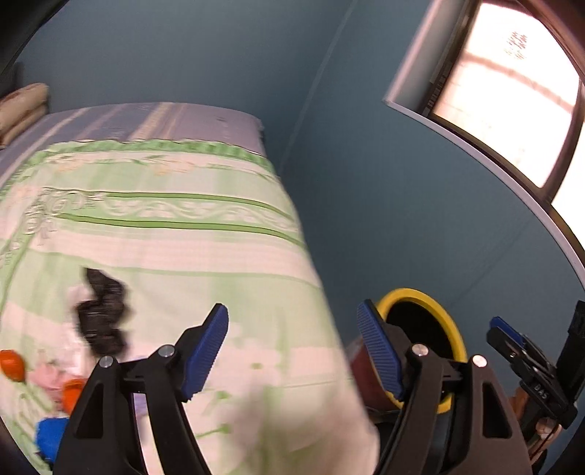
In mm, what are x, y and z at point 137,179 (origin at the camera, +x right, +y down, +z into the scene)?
(-361, -159, 413)

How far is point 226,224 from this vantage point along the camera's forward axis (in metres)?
0.403

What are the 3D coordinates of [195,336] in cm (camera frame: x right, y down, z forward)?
(-4.1, 3.7, 8.4)

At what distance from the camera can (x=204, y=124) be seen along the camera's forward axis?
0.871m

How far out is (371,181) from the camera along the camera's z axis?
30.46 inches

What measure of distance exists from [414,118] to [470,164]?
26.9 cm

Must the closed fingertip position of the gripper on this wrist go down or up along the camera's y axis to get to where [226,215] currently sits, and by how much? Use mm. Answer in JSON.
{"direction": "up", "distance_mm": 99}

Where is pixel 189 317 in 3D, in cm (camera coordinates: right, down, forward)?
(-13.9, 9.4, 27.2)

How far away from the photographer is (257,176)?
1.846ft

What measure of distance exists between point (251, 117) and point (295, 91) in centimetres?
36.5

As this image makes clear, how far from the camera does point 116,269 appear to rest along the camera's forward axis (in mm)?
275

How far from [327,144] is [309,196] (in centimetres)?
30.5

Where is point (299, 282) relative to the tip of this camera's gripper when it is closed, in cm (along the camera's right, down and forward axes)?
(1.2, 2.3, 24.0)

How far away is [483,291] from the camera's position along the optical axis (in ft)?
1.215

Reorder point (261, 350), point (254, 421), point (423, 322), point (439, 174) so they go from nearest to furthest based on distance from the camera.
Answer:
point (254, 421), point (261, 350), point (423, 322), point (439, 174)

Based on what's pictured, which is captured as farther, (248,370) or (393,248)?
(393,248)

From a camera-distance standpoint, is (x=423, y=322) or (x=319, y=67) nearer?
(x=423, y=322)

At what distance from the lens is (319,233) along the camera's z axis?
1107 millimetres

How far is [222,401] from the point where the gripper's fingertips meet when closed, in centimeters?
18.2

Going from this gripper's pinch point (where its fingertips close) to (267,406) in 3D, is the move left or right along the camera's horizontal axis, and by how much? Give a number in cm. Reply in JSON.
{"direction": "left", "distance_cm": 3.0}

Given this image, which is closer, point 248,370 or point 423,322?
point 248,370

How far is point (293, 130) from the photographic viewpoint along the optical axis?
4.806 feet

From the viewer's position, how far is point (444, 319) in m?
0.404

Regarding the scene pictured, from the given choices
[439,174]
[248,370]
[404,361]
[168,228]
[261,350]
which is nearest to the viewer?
[404,361]

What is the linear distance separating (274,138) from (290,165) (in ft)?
0.774

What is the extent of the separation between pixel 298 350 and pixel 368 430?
17.9cm

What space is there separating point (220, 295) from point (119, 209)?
0.284 metres
